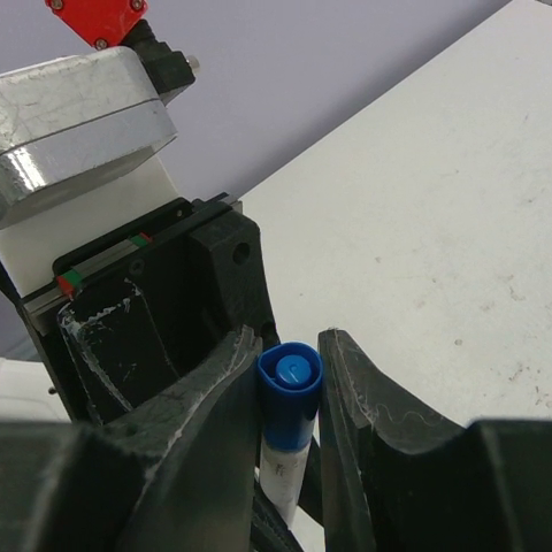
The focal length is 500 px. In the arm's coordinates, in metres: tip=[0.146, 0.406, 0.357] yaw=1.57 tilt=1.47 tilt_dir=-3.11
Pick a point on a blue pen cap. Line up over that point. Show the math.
Blue pen cap: at (290, 362)
Spot straight below the gripper: (426, 515)
Gap right in the picture ≈ 0.006 m (measured in the arm's xy plane; from this camera angle, the point appears left of the landing spot)
Gap up in the picture ≈ -0.016 m (measured in the arm's xy plane; from this camera angle, the point appears above the landing spot)
Picture right, in the arm's axes = (cos(yaw), sin(yaw)) = (cos(1.57), sin(1.57)) = (0.001, 1.000)
Picture up, in the arm's axes = (-sin(yaw), cos(yaw)) = (-1.000, 0.001)
Move = gap right × picture right + gap up × picture up = 0.006 × (0.001, 1.000) + (-0.016) × (-1.000, 0.001) = (0.016, 0.006) m
Goal = tip + move = (0.146, 0.406) + (0.016, 0.006) = (0.162, 0.412) m
Length of the move = √(0.016² + 0.006²) = 0.017 m
Lined up before the move (within 0.02 m)? 0.017 < 0.02, so yes
